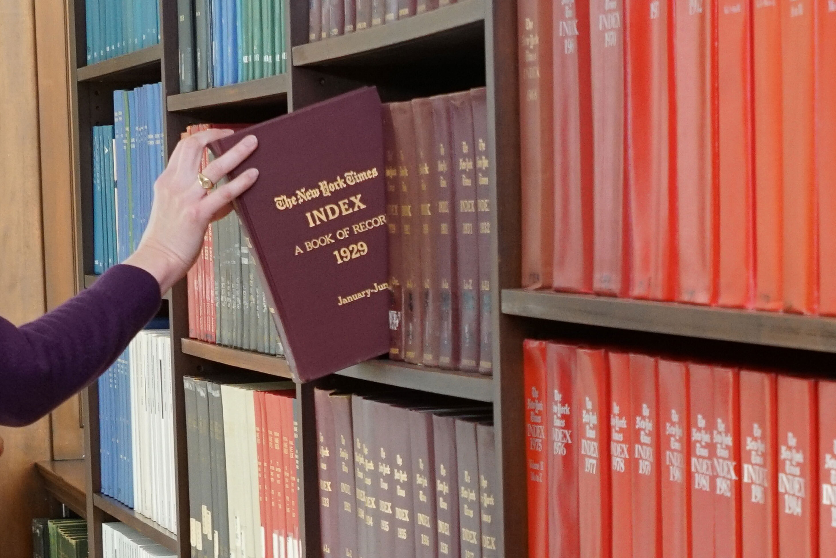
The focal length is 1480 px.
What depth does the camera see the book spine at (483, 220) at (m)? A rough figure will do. 1.35 meters
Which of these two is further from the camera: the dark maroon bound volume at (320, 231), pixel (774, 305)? the dark maroon bound volume at (320, 231)
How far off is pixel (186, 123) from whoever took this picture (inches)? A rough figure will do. 75 inches
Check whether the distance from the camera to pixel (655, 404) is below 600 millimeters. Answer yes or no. no
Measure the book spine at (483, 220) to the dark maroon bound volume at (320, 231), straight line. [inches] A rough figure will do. 7 inches
